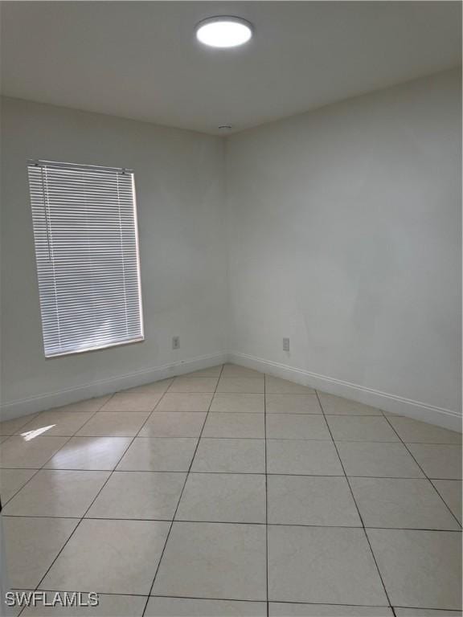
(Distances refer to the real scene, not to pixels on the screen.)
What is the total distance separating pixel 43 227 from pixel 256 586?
2.84 m

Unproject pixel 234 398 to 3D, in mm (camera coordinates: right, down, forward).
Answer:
(24, 787, 3596)

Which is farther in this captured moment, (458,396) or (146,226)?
(146,226)

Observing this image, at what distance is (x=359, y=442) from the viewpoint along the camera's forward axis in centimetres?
279

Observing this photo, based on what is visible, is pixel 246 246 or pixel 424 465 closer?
pixel 424 465

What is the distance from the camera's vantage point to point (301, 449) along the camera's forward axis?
8.87 feet

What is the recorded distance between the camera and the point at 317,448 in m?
2.71

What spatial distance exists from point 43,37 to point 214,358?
10.5ft

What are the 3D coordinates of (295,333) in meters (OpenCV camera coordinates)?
(0.60, 0.23, 3.90)

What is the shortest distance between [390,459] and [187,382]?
2.06 metres

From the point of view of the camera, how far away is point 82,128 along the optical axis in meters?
3.35

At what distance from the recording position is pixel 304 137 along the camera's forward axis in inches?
140

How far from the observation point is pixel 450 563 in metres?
1.75

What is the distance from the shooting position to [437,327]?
2885 millimetres

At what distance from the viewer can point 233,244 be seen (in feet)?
14.4

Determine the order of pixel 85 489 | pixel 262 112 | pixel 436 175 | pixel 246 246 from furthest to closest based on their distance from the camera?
pixel 246 246, pixel 262 112, pixel 436 175, pixel 85 489

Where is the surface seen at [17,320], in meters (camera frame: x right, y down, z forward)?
(-1.65, 0.10, 3.18)

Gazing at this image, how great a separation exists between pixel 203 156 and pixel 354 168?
5.28 ft

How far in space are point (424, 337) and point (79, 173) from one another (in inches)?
117

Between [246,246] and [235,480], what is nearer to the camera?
[235,480]

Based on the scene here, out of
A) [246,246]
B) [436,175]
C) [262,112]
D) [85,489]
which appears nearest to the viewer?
[85,489]

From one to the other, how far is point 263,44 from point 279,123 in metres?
1.59

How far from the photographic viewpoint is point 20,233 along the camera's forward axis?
10.3 ft
